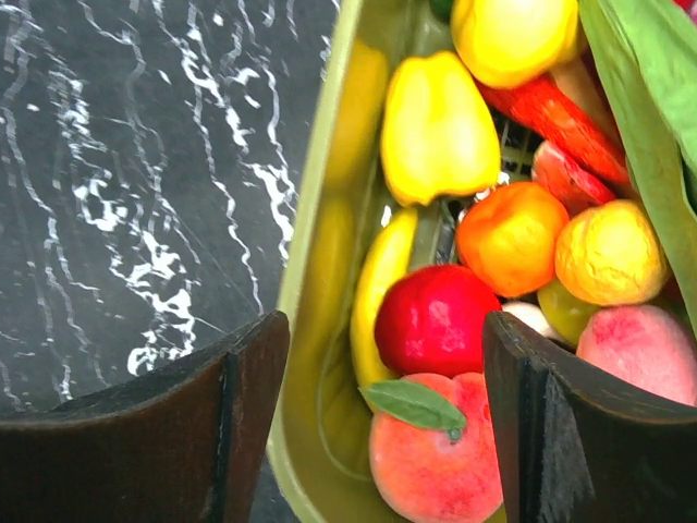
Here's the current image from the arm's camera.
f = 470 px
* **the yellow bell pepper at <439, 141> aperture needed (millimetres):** 64
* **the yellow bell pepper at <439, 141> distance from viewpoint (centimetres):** 26.7
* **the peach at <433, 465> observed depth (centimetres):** 19.8
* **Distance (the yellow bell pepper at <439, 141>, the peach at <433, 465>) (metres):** 0.169
